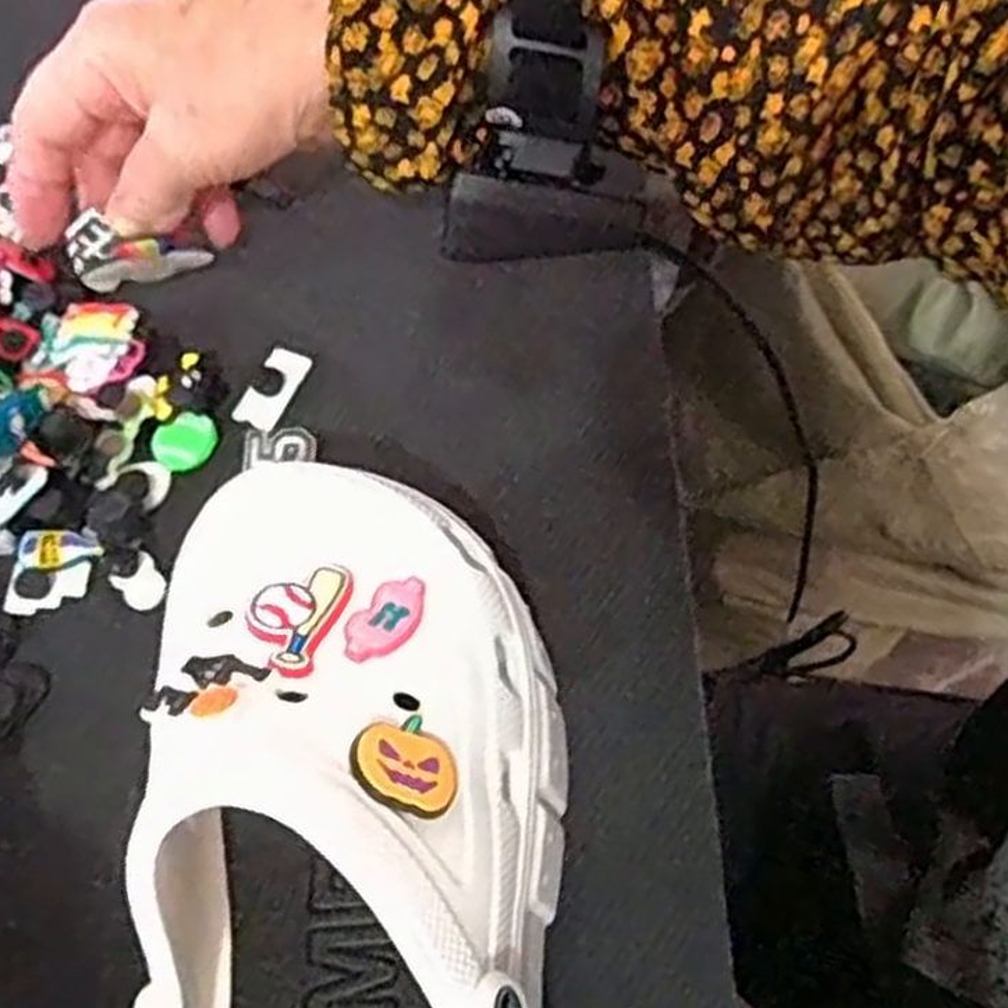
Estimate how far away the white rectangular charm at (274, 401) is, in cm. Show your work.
Edges: (296, 351), (249, 427)
Physical size ≈ 3.3 cm
Size in the image = √((296 − 249)² + (427 − 351)²) = 89 px
Focal length ≈ 1050 px
Distance from the camera = focal length × physical size / size in the image = 1050 × 3.3 / 89 = 38.9 cm
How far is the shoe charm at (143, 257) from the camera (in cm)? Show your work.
Edges: (76, 218), (210, 265)
Physical size ≈ 5.1 cm
Size in the image = √((210 − 76)² + (265 − 218)²) = 142 px
Distance from the camera = focal length × physical size / size in the image = 1050 × 5.1 / 142 = 37.7 cm
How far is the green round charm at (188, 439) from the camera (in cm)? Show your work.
Edges: (149, 442), (218, 442)
Physical size ≈ 2.5 cm
Size in the image = 218 − 149 = 69 px
Distance from the camera = focal length × physical size / size in the image = 1050 × 2.5 / 69 = 38.0 cm
